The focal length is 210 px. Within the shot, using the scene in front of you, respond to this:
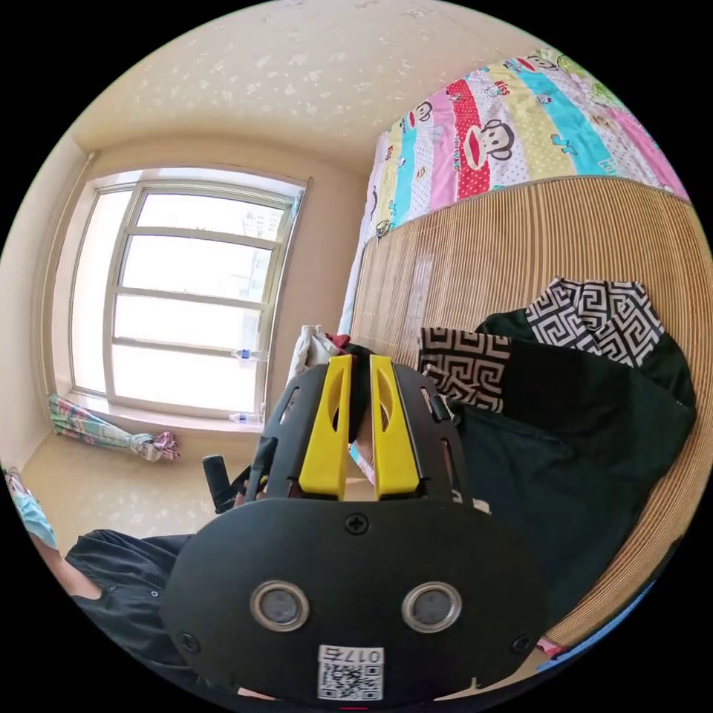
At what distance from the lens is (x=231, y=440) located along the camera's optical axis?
1.38 meters

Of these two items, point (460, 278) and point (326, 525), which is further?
point (460, 278)

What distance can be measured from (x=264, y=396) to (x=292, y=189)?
1550 millimetres

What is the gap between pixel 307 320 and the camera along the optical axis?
1382mm

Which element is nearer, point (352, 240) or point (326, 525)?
point (326, 525)

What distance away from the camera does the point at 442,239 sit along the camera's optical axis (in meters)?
0.49

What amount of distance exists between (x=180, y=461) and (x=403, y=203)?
214.0cm

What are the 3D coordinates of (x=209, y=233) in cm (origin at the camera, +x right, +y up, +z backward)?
(-108.2, 97.3, -114.1)

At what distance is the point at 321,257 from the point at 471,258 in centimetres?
112.6

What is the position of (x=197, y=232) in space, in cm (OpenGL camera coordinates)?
(-117.0, 98.4, -109.5)

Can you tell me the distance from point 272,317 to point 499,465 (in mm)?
1503

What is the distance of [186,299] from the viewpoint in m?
1.19

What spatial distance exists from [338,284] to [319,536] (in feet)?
4.85

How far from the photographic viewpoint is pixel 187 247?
3.619 ft

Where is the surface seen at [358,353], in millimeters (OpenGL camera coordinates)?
(13, 37, -706)

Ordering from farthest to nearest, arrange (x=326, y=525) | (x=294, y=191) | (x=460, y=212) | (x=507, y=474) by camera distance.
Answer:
(x=294, y=191), (x=460, y=212), (x=507, y=474), (x=326, y=525)

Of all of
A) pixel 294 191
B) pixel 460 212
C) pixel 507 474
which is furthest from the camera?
pixel 294 191

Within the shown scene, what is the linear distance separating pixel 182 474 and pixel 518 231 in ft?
6.91

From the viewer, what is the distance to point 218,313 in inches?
52.69

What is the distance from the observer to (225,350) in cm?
140.5

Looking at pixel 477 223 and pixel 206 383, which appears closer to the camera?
pixel 477 223

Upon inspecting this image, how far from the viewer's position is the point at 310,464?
6.5 centimetres

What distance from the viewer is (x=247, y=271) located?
1.36 m
